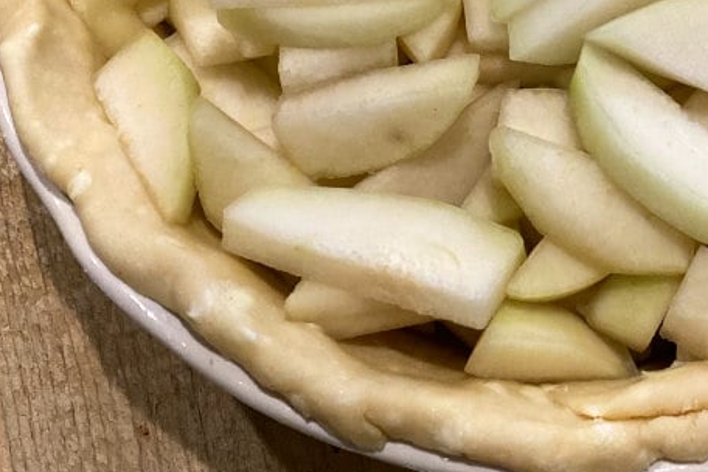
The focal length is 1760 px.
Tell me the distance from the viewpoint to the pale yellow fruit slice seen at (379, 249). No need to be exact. ~37 centimetres
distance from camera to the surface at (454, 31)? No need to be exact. ~41 centimetres
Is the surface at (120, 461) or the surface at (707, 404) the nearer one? the surface at (707, 404)
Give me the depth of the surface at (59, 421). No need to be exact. ~44 centimetres
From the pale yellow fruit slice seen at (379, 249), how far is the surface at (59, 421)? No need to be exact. ~12 centimetres
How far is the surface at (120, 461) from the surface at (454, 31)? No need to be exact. ~14 centimetres
